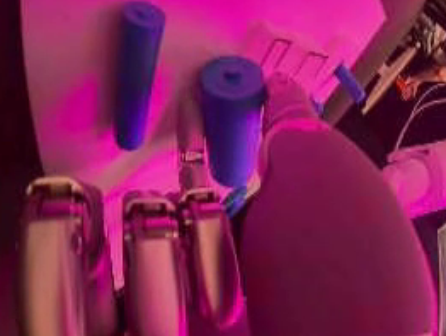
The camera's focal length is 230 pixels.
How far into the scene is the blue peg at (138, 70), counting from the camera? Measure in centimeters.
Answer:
roughly 7.4 cm
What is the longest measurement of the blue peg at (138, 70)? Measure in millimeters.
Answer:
roughly 53 mm
